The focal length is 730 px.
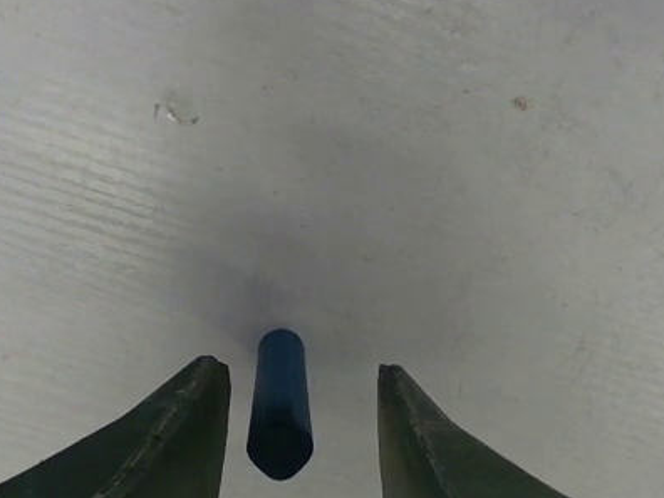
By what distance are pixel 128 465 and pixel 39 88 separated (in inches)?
3.73

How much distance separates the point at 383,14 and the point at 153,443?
0.321 feet

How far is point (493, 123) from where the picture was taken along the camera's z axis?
159 millimetres

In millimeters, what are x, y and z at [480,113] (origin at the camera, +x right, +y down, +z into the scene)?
(32, -29, 158)

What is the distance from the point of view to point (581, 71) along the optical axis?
15.6 centimetres

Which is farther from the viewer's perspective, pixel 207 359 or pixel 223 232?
pixel 223 232

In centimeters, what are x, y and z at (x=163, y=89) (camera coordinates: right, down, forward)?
(-3.5, -3.3, 15.3)

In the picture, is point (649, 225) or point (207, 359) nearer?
point (207, 359)

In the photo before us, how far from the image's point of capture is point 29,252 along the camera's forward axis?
0.535 feet

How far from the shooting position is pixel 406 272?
0.556 ft

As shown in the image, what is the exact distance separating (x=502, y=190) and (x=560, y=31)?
3.5 centimetres

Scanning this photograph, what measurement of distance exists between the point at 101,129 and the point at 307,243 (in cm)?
5.1

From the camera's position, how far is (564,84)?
0.16m

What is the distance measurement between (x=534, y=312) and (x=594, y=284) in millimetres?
16

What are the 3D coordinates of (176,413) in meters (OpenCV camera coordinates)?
(-0.023, 0.025, 0.107)

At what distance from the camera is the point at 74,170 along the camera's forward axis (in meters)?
0.16

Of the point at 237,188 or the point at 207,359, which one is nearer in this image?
the point at 207,359

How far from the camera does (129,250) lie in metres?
0.16

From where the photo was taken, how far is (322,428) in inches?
7.20

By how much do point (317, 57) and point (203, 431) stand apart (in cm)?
8.0

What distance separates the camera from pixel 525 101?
158mm
